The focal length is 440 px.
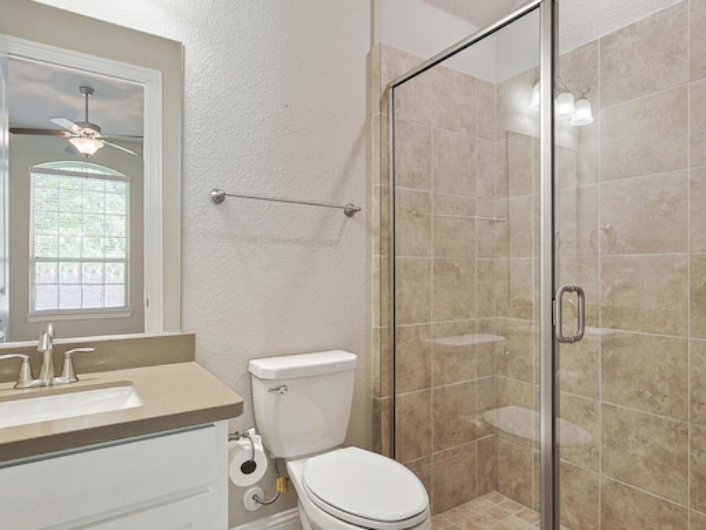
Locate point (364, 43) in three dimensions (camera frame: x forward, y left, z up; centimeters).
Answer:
(203, -5, 104)

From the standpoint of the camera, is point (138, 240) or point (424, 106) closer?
point (138, 240)

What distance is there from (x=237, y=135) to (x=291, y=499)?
1497 mm

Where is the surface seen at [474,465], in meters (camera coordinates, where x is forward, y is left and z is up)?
(1.85, -0.50, -0.83)

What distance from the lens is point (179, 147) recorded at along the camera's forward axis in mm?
1547

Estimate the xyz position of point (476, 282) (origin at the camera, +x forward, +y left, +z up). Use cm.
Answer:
(177, -49, -7)

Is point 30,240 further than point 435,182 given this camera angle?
No

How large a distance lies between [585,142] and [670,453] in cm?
110

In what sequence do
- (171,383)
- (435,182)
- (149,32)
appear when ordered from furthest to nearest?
(435,182) > (149,32) > (171,383)

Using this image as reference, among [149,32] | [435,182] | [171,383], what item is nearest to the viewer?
[171,383]

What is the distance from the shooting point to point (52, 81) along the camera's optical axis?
134 centimetres

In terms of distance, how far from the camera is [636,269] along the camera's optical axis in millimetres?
1526

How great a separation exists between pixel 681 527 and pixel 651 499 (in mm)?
106

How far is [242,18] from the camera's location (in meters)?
1.69

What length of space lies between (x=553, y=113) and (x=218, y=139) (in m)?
1.20

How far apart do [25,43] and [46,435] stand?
119cm

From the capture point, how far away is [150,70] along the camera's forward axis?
1497 mm

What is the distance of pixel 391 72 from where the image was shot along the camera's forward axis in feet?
6.72

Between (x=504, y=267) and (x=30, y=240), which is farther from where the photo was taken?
(x=504, y=267)

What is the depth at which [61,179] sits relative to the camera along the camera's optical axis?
4.44 ft

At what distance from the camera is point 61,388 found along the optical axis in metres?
1.20

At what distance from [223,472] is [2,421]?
573 mm

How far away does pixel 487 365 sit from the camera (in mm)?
1748
